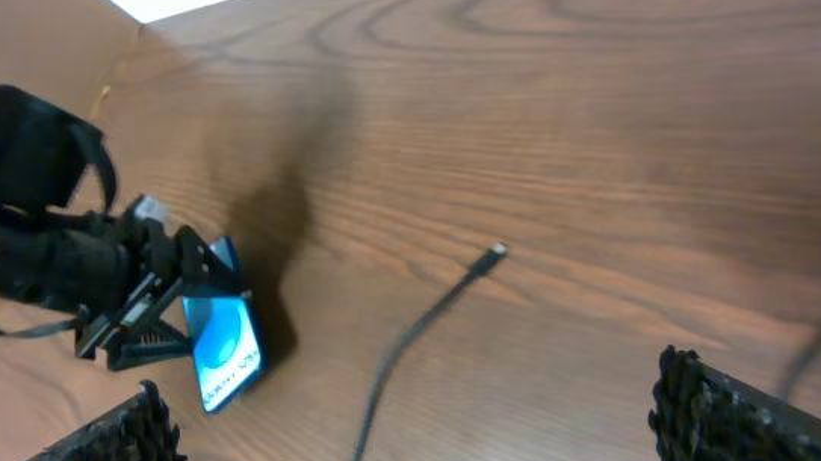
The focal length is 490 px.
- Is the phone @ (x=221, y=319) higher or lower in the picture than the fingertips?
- Higher
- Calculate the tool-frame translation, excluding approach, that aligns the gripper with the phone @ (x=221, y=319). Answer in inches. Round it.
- 6 inches left and 7 inches down
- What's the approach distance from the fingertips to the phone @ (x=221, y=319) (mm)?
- Around 285 millimetres
